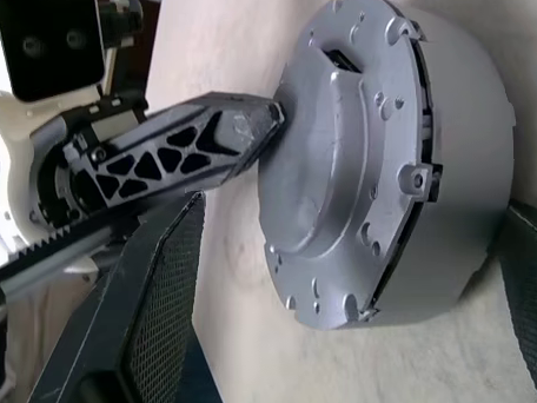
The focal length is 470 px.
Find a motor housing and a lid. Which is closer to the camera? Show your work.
Motor housing: at (465, 166), depth: about 8.4 cm
Lid: at (327, 152), depth: about 10.5 cm
Compare the depths: 8.4 < 10.5
Closer to the camera: motor housing
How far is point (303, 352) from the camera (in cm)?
17.7
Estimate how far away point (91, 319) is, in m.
0.065
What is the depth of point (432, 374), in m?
0.116
